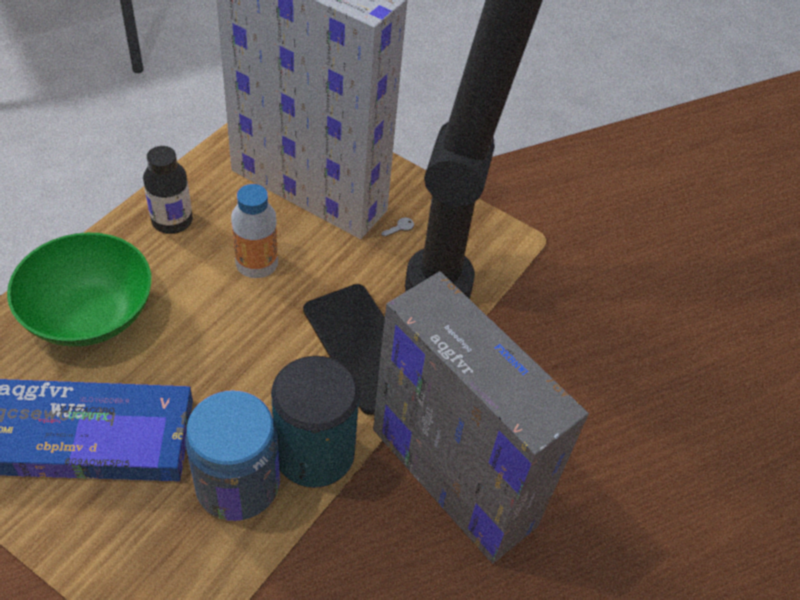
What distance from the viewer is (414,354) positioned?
2.415ft

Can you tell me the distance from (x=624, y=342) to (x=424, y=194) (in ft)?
0.939

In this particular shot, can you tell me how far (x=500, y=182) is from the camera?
1.110 m

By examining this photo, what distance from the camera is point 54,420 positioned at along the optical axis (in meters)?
0.837

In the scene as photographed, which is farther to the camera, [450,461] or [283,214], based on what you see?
[283,214]

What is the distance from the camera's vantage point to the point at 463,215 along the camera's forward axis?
87.9 cm

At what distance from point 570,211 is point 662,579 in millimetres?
442

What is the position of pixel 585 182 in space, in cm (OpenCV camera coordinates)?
(22.3, -14.1, 112.1)

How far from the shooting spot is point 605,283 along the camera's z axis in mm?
1025

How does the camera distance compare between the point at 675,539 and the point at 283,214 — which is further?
the point at 283,214

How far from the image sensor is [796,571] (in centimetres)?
83.4

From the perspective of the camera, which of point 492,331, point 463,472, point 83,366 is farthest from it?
point 83,366

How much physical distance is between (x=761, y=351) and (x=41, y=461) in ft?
2.356

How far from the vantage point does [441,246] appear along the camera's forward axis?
2.996ft

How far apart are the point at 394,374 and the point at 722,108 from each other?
0.692 m

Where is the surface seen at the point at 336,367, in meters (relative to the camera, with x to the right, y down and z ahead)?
(-0.054, 0.057, 0.795)

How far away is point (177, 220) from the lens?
39.54 inches
